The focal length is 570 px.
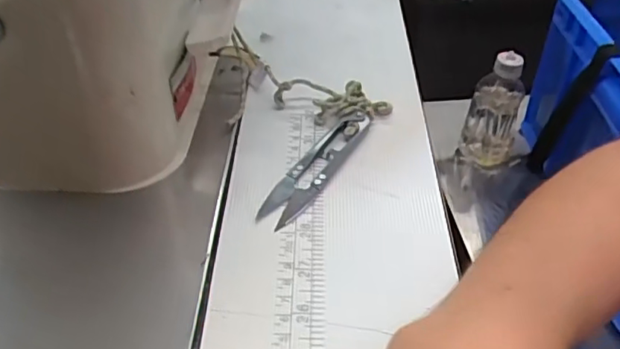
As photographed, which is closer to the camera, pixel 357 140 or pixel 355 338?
pixel 355 338

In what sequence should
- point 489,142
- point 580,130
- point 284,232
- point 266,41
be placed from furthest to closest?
point 489,142 → point 580,130 → point 266,41 → point 284,232

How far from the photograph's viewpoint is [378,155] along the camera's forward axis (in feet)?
1.127

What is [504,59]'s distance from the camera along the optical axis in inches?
25.75

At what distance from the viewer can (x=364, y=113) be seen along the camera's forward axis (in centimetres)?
36.2

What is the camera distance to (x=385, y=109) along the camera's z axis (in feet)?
1.215

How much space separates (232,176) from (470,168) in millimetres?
450

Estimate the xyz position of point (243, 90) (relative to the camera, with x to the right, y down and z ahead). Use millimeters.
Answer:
(-45, -56, 384)

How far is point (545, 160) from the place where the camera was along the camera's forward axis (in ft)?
2.228

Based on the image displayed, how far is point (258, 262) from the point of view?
283 mm

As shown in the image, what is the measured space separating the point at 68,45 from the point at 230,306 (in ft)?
0.479

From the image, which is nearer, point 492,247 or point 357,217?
point 492,247

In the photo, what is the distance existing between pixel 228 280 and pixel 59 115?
0.399ft

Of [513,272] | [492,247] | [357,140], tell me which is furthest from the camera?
[357,140]

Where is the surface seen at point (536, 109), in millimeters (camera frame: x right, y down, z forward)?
(302, -87, 759)

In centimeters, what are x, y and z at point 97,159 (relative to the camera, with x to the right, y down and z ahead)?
(-11.5, -0.8, 30.7)

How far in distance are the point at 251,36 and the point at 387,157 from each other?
17.7 centimetres

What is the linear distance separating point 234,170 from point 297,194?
0.043 metres

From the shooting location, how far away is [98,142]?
30.2cm

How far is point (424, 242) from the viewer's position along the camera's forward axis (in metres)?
0.300

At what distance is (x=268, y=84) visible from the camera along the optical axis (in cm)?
38.4

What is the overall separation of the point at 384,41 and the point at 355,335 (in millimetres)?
265

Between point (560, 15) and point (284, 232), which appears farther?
point (560, 15)
